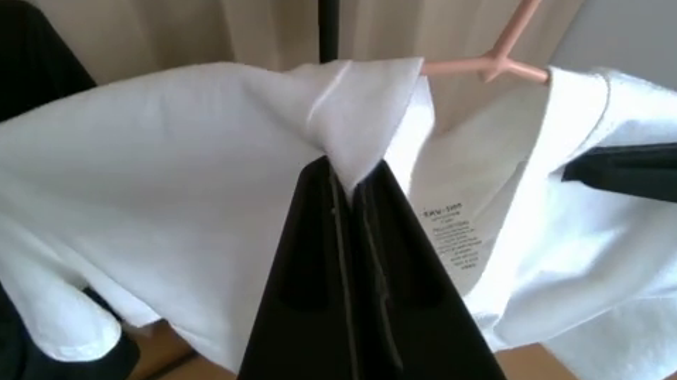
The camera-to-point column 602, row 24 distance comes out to 118.5cm.
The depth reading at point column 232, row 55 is 73.5cm.
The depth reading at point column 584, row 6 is 120.4cm.
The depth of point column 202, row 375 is 120.0cm.
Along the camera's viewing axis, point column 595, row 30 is 121.2cm out.
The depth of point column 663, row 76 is 113.0cm.
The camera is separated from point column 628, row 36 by 114.7cm.
